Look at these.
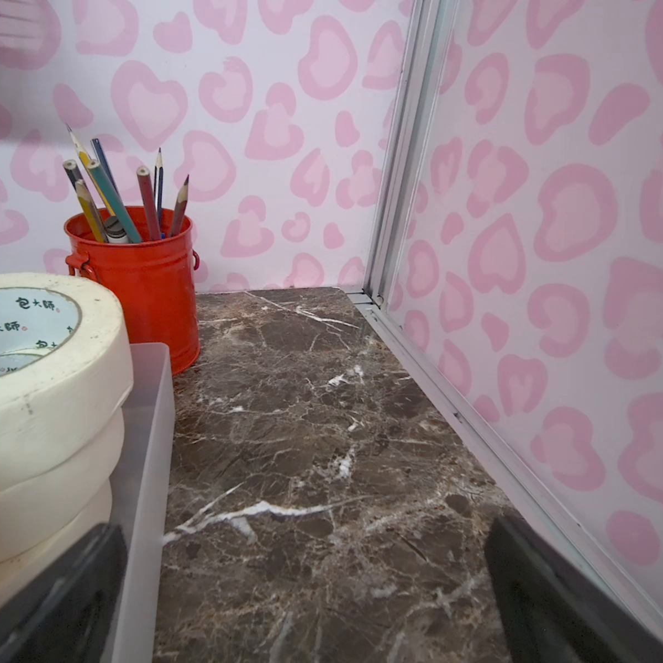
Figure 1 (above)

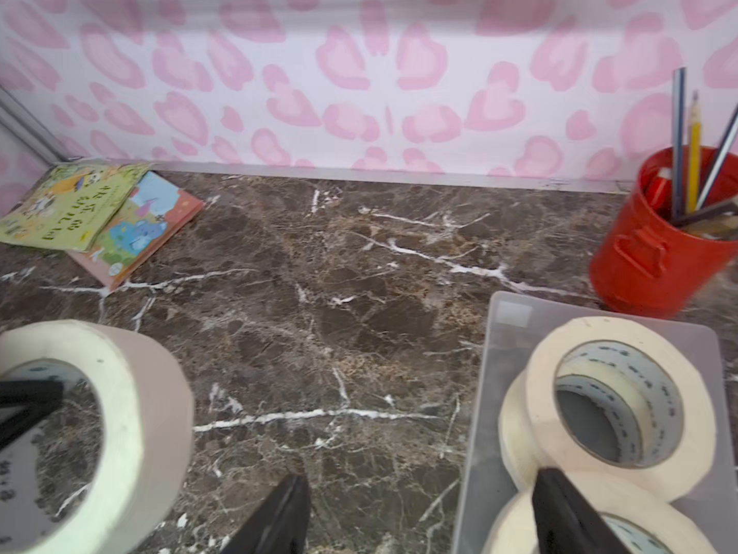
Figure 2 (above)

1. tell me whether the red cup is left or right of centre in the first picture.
left
